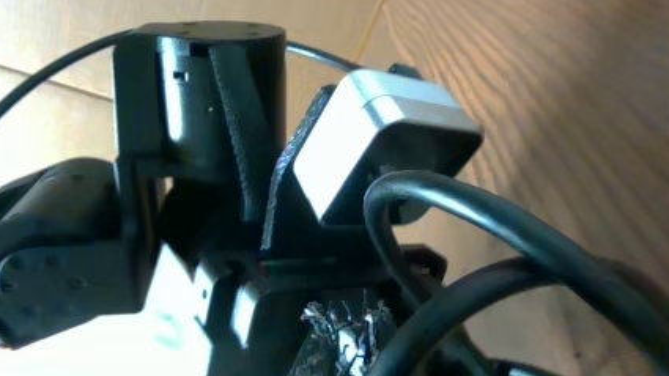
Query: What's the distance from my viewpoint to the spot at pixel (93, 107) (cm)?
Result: 73.8 cm
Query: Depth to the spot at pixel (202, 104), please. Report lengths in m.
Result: 0.198 m
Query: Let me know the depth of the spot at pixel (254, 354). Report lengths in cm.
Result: 15.0 cm
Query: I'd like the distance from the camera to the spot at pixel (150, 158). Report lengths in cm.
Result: 21.0 cm
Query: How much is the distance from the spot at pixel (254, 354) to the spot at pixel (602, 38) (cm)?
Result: 21.7 cm
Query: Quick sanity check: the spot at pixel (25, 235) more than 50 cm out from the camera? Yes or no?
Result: no
